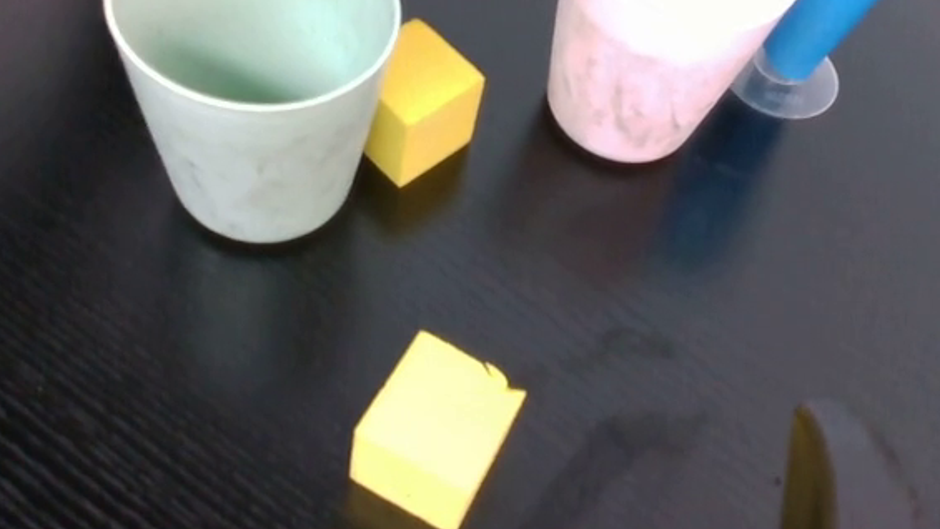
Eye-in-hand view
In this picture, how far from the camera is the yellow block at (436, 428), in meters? About 0.278 m from the camera.
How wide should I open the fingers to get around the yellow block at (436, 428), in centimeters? The yellow block at (436, 428): about 3.7 cm.
